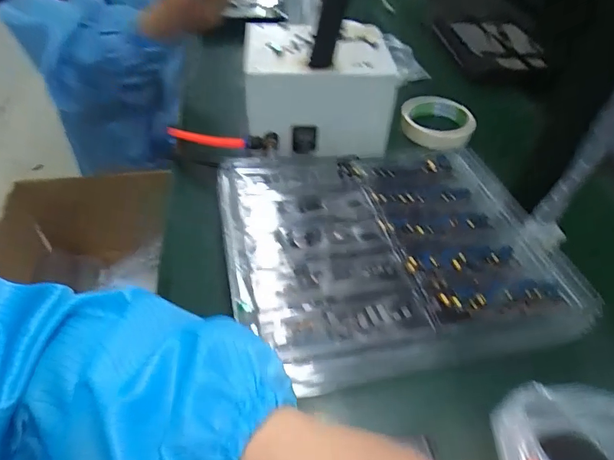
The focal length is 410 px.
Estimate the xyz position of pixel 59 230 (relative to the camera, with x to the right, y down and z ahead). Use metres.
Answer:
(-0.440, 0.001, 0.741)

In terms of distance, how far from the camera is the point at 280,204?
38.3 cm

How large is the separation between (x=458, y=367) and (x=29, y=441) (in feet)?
0.998

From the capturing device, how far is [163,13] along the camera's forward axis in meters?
0.619

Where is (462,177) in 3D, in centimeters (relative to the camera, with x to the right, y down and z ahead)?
(16.2, -5.4, 43.1)

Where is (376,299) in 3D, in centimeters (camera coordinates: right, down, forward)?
(5.3, 5.3, 31.3)

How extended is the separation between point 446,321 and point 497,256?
0.096 m

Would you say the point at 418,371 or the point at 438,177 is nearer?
the point at 418,371

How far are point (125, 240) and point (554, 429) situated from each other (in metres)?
0.702

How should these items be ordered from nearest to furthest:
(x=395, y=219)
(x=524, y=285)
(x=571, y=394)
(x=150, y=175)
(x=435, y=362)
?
(x=571, y=394), (x=435, y=362), (x=524, y=285), (x=395, y=219), (x=150, y=175)

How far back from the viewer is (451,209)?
396 millimetres

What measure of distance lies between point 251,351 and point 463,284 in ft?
0.611

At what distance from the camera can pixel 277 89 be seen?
448 mm

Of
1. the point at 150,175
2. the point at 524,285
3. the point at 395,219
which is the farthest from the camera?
the point at 150,175

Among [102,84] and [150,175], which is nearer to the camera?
[102,84]

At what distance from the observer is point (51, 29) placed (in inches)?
23.93

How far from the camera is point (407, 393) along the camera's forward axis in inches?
12.23

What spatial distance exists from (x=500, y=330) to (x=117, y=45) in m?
0.590

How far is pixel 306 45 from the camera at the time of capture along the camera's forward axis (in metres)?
0.475

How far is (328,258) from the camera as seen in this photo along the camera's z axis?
0.343 metres

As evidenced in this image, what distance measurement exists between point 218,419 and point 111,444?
0.182ft

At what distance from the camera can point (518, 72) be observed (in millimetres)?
676

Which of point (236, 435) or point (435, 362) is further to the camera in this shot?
point (435, 362)
